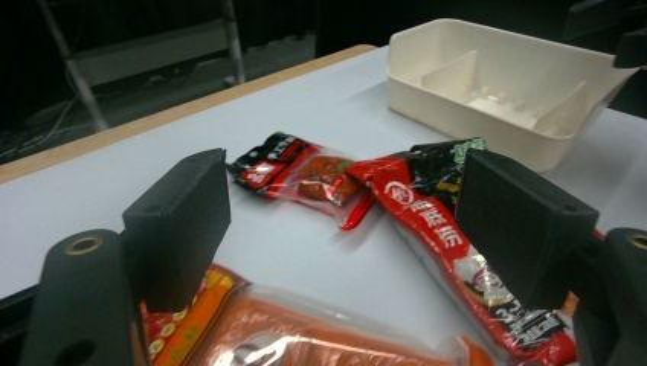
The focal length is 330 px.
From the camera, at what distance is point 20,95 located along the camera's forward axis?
5.244 ft

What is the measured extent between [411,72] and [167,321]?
40.8 centimetres

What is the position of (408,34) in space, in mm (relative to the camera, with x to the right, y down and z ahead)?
(112, -192, 427)

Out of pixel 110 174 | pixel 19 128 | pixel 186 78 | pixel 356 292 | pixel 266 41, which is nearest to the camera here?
pixel 356 292

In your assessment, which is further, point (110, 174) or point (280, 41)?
point (280, 41)

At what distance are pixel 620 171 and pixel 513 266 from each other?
392 mm

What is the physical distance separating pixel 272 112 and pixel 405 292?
29.9cm

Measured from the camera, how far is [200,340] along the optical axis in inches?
7.98

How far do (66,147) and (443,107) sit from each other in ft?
1.495

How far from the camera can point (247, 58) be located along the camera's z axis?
228.2cm

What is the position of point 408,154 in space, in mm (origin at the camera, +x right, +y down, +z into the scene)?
(84, -27, 324)

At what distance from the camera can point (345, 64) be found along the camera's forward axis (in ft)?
1.904

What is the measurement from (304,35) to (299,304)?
104.86 inches

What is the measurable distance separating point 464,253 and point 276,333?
0.460ft

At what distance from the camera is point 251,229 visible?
0.290 m

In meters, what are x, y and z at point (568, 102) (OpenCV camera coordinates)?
(0.272, -0.088, 0.361)

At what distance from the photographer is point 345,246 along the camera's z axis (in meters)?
0.277

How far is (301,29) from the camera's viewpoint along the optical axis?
255.1 centimetres

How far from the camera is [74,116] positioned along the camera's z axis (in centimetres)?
167.7

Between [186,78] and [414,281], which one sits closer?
[414,281]

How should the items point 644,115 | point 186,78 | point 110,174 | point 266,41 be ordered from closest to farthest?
point 110,174 < point 644,115 < point 186,78 < point 266,41

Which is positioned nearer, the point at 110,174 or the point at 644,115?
the point at 110,174

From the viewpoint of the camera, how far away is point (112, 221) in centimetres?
29.5
